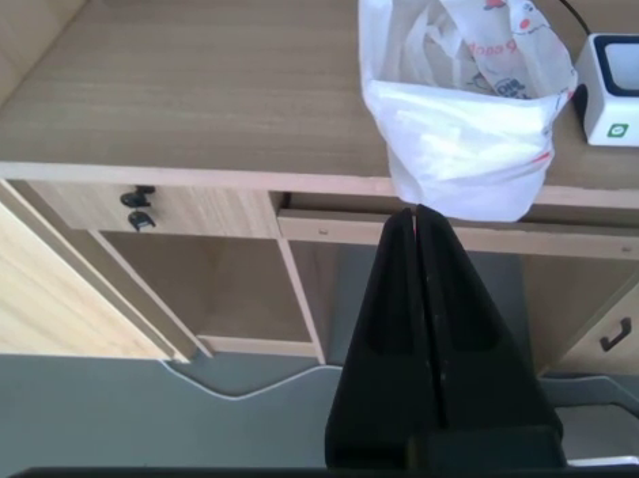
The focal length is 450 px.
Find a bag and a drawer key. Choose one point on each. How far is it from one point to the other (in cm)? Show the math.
Bag: pixel (471, 78), depth ≈ 55.0 cm
Drawer key: pixel (135, 200), depth ≈ 51.2 cm
Offset in the image plane ≈ 41.8 cm
Depth offset = 55.0 - 51.2 = 3.8 cm
Straight-line distance = √(offset in the image plane² + depth offset²) = √(41.8² + 3.8²) = 42.0 cm
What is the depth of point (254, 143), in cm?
49.3
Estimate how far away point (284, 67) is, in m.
0.571
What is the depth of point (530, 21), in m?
0.492
